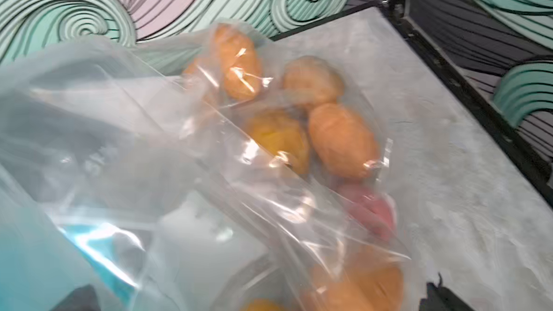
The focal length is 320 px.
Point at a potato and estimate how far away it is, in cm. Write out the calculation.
Position in the image: (343, 139)
Edges: (317, 155), (368, 128)
Span in pixels = √((368 − 317)² + (155 − 128)²) = 58 px
True span ≈ 5.9 cm
Distance from the camera = focal length × true span ÷ span in pixels = 320 × 5.9 ÷ 58 = 32.6 cm
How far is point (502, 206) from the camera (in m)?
0.296
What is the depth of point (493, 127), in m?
0.357
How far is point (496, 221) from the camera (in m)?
0.289
